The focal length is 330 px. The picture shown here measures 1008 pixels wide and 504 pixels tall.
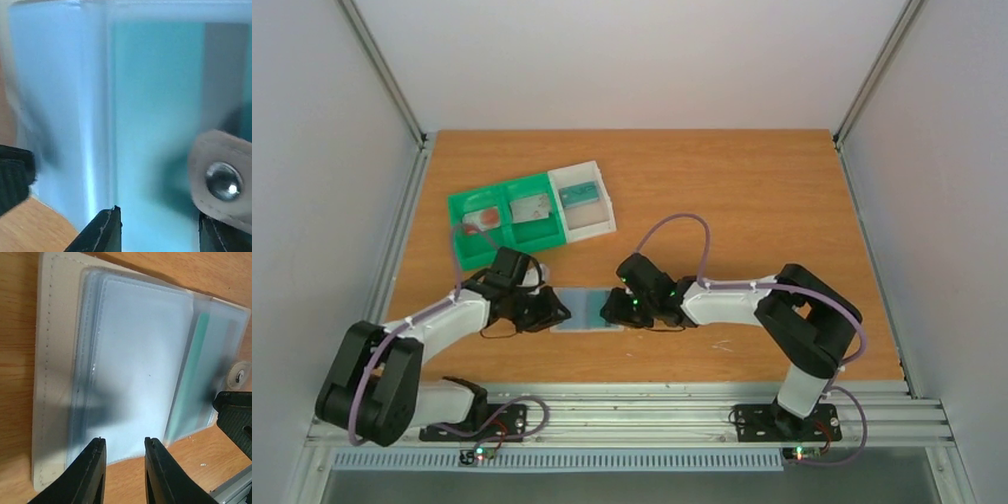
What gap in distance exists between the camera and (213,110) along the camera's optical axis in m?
0.09

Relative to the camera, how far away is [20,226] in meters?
0.21

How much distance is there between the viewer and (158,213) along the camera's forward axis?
110 mm

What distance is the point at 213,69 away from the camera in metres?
0.08

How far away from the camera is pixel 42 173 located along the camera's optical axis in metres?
0.16

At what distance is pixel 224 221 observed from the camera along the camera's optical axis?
0.08m

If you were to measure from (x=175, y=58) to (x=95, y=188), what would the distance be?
6.5cm

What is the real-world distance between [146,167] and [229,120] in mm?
36

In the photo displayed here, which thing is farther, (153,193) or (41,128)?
(41,128)

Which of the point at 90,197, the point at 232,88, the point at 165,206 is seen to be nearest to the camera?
the point at 232,88

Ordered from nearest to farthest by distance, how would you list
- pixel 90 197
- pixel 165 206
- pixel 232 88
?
1. pixel 232 88
2. pixel 165 206
3. pixel 90 197

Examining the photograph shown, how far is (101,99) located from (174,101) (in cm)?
3.2

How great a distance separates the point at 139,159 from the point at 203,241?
3.5 centimetres

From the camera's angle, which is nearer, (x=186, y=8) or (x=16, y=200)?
(x=186, y=8)

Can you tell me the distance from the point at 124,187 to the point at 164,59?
0.05 m

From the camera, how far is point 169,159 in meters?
0.10

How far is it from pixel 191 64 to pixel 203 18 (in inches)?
0.50

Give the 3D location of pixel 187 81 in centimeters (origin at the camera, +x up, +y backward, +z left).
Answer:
(1.3, -9.1, -1.7)

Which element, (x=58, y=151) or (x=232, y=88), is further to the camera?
(x=58, y=151)

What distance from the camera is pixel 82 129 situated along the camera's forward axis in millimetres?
128

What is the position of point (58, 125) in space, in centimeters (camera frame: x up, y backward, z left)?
(0.0, -13.9, 2.8)

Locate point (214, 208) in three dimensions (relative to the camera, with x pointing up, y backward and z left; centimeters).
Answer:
(-2.0, -8.0, -2.2)

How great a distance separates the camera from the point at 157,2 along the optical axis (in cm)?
9.3
